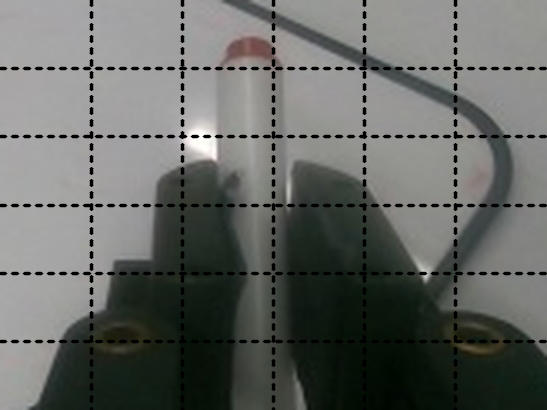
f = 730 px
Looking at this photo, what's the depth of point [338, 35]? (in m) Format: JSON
{"result_m": 0.180}
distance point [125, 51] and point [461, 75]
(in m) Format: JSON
{"result_m": 0.081}
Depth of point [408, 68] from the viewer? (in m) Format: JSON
{"result_m": 0.173}
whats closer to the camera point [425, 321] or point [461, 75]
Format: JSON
{"result": "point [425, 321]"}
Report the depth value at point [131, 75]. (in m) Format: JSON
{"result_m": 0.177}
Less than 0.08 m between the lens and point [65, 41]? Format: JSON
{"result": false}
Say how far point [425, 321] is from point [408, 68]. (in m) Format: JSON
{"result_m": 0.107}
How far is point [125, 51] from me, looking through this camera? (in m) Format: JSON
{"result_m": 0.181}
